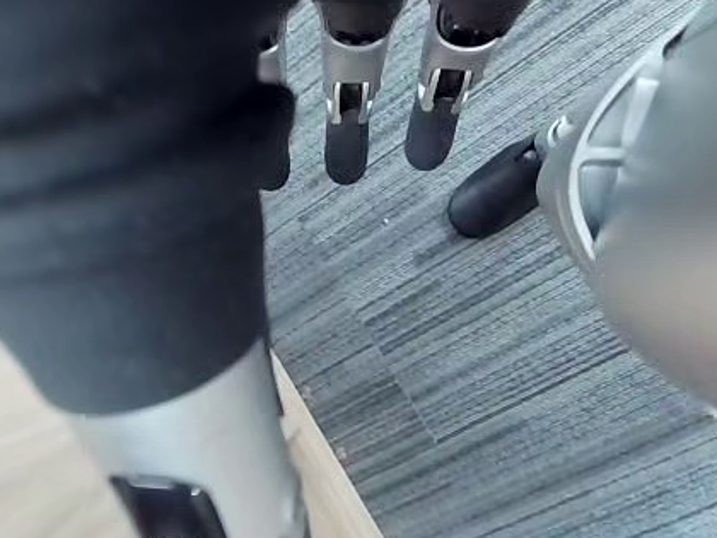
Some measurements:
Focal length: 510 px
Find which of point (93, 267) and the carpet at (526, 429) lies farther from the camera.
The carpet at (526, 429)
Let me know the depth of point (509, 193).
Roughly 55 cm
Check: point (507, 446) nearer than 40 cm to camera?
No
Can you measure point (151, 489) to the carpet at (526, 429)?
Roughly 59 cm
